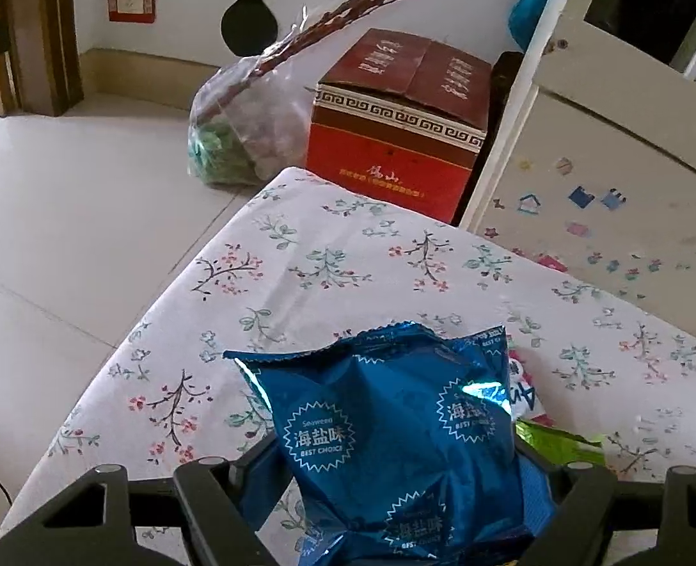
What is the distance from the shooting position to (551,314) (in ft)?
1.14

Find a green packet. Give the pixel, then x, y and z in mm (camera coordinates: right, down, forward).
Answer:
(561, 445), at (123, 93, 246)

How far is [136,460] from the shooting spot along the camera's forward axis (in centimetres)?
23.1

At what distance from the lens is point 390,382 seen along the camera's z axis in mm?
128

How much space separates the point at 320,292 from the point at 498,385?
213 millimetres

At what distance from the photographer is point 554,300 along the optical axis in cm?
35.4

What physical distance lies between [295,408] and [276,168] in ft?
2.35

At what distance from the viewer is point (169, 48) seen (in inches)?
35.96

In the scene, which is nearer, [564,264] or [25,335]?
[564,264]

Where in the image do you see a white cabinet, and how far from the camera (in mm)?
[670, 211], 302 mm

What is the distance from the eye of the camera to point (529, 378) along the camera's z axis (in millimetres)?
286

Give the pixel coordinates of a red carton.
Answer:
[401,128]

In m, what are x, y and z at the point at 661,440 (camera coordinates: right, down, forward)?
(0.228, 0.112, 0.280)

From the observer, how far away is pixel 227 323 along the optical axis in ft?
0.99

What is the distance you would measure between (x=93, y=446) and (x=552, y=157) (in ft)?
1.17

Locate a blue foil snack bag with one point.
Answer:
(401, 454)

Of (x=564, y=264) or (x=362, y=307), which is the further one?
(x=564, y=264)

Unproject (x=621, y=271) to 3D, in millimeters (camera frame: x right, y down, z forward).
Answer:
(229, -14, 355)

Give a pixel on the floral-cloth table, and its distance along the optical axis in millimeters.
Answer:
[350, 250], 359 millimeters

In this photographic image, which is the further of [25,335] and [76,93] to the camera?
[76,93]

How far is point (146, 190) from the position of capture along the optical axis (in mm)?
799

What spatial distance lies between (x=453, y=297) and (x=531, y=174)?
11.2 centimetres
